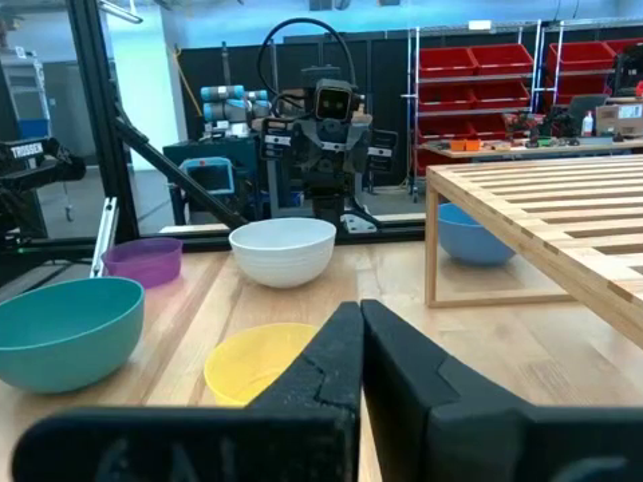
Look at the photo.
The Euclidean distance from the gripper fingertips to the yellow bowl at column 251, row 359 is 31 cm.
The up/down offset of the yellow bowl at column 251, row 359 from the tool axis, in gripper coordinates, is 18 cm down.
